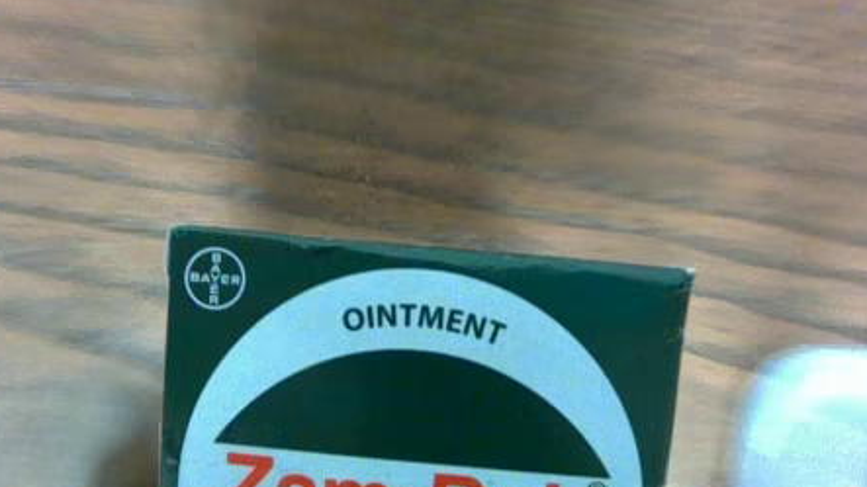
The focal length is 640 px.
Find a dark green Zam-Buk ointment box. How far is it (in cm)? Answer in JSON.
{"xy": [423, 392], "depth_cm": 7.5}
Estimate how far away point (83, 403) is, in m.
0.17
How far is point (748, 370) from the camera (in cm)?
17.7
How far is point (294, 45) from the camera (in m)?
0.16
